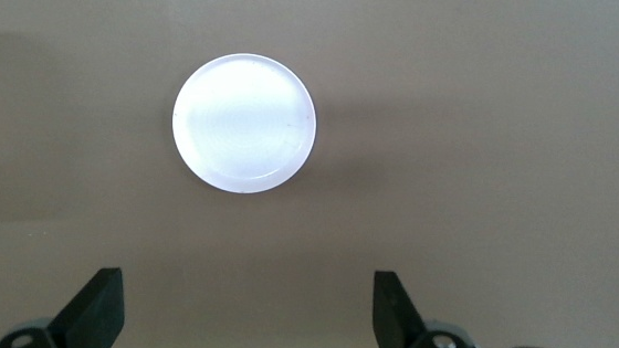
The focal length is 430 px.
gripper lateral delta to the plate located at (x=242, y=112): 3.7cm to the left
gripper line to the plate located at (x=242, y=112), vertical (wrist cam): 3.1cm up
the plate located at (x=242, y=112) distance along gripper axis: 41.0cm
